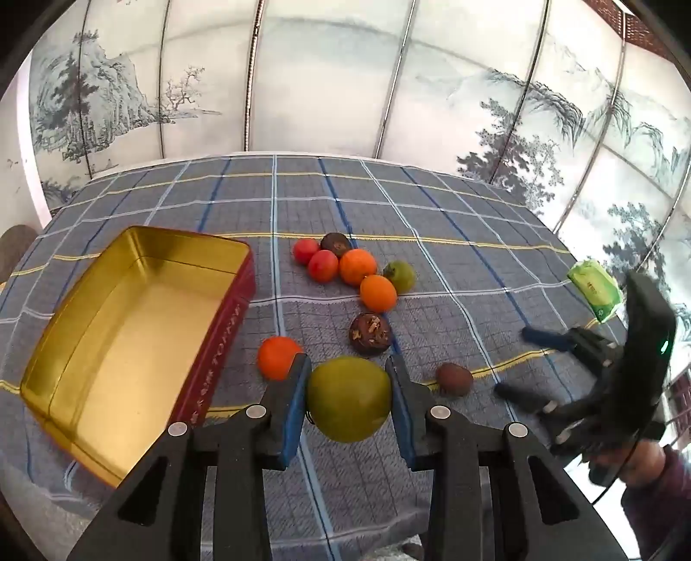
Q1. Out of the surface at (165, 192) and the surface at (240, 372), which one is the farther away?
A1. The surface at (165, 192) is further away.

Q2. Give the range difference of the surface at (372, 135) relative to the surface at (411, 491). I need it in cm.
A2. It's 71.4cm farther away.

Q3. From the camera's point of view, is the surface at (383, 85) more than 37cm away?
A3. Yes

Q4. Depth reading at the surface at (419, 397)? I need it in cm.
A4. Estimated at 8.4cm.

